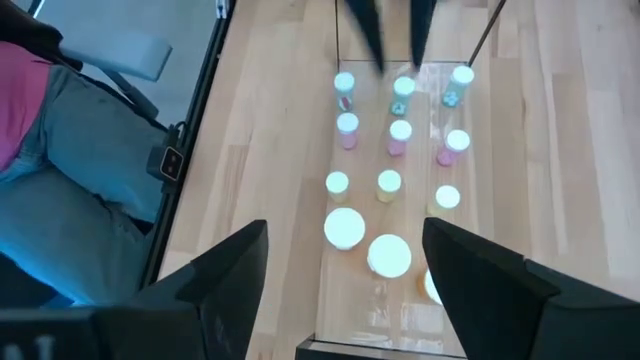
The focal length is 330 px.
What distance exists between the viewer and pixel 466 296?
0.08 metres

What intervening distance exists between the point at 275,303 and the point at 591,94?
0.57 m

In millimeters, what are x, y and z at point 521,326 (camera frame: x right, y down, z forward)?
(41, 30, 65)

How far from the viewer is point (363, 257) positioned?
413 mm

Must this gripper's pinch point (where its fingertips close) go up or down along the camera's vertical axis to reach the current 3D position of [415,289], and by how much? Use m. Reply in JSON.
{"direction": "down", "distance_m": 0.114}

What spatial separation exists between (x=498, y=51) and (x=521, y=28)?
0.06 meters

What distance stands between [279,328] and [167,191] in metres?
0.27

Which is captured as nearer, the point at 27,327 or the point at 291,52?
the point at 27,327

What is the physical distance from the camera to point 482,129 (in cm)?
49.9

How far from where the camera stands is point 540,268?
73 millimetres

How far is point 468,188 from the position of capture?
1.407 feet

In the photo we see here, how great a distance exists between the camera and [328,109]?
0.54 m

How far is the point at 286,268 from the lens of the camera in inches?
18.30

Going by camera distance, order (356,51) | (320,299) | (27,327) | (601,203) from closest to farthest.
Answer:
(27,327), (320,299), (601,203), (356,51)

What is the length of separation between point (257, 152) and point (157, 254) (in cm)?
21.7

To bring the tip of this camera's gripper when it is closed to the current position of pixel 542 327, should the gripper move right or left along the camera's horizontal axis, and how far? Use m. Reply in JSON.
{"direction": "right", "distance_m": 0.031}

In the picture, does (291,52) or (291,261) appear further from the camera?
(291,52)

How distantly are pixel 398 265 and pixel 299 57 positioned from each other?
41.1 centimetres

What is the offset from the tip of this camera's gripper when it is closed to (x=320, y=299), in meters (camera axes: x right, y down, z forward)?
(-0.009, 0.130, 0.296)

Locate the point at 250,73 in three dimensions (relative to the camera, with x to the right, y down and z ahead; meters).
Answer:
(-0.125, -0.192, 0.587)

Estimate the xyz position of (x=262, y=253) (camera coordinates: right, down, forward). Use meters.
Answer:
(-0.016, 0.021, 0.094)

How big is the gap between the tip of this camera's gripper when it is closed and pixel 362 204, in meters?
0.33

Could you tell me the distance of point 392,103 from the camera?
1.530ft

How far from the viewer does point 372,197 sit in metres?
0.44

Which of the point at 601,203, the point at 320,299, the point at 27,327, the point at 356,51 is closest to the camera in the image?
the point at 27,327

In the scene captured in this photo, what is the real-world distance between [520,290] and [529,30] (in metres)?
0.64

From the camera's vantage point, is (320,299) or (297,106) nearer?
(320,299)
